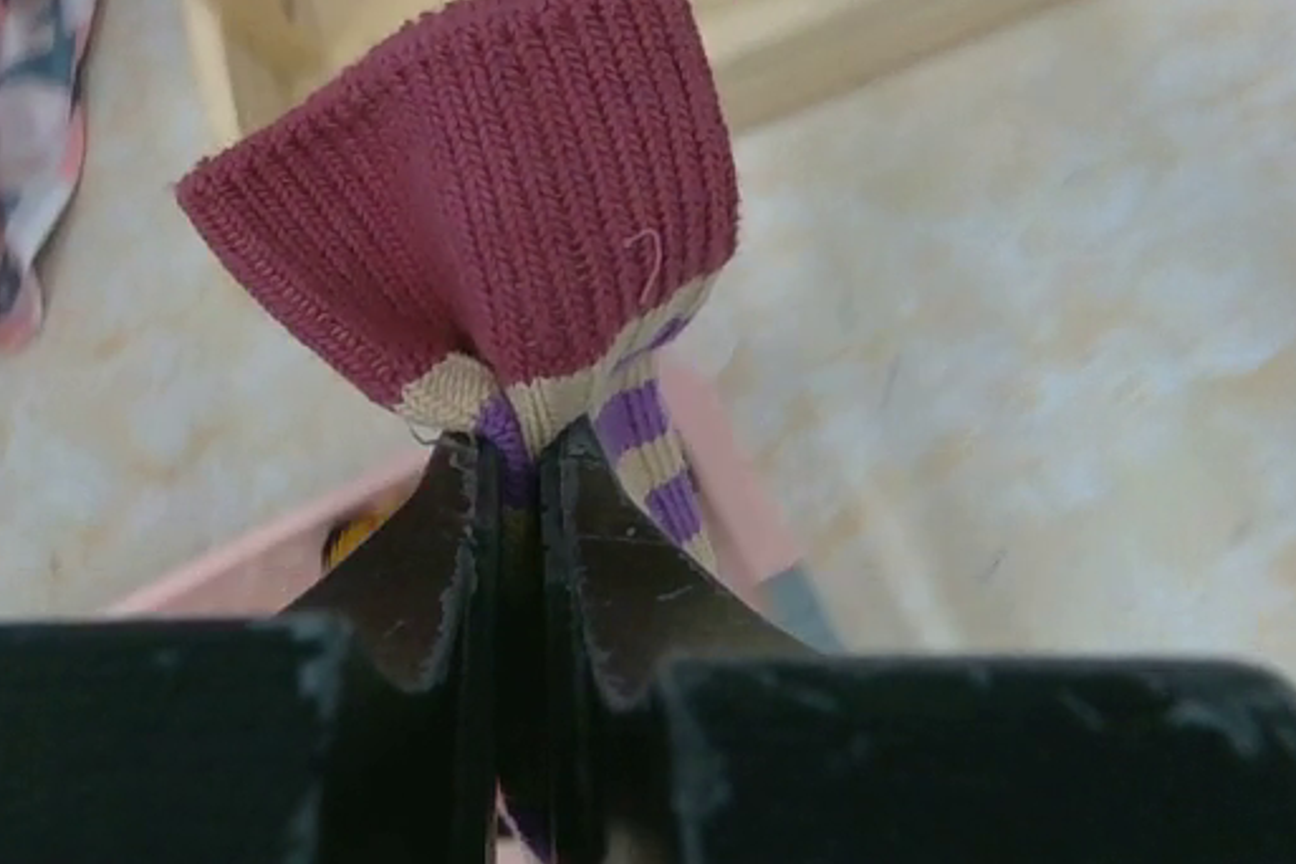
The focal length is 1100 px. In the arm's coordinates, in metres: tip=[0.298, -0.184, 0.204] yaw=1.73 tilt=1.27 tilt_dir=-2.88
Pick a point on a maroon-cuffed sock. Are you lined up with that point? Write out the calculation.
Maroon-cuffed sock: at (501, 188)
Where the gripper would land if lowered straight down: (528, 429)
Offset right in the picture ≈ 0.011 m (measured in the arm's xy plane; from this camera angle, the point appears left of the landing spot)
Offset up in the picture ≈ 0.016 m
Picture right, in the arm's axes = (cos(yaw), sin(yaw)) = (cos(1.73), sin(1.73)) = (-0.159, 0.987)
Picture up, in the arm's axes = (-sin(yaw), cos(yaw)) = (-0.987, -0.159)
Move = offset right · picture right + offset up · picture up = 0.011 · (-0.159, 0.987) + 0.016 · (-0.987, -0.159) = (-0.018, 0.008) m
New position = tip + move = (0.298, -0.184) + (-0.018, 0.008) = (0.280, -0.176) m
Distance to move = √((-0.018)² + 0.008²) = 0.01970 m
Lined up (within 0.02 m)? 0.01970 < 0.02, so yes
